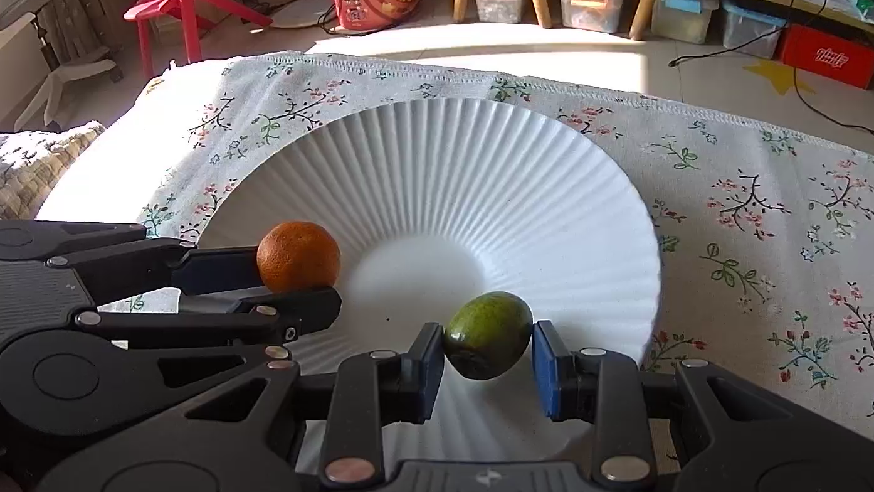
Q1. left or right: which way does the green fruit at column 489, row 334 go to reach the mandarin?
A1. Left

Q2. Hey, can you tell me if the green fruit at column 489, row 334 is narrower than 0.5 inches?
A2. No

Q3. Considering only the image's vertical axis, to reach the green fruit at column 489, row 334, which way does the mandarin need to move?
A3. Down

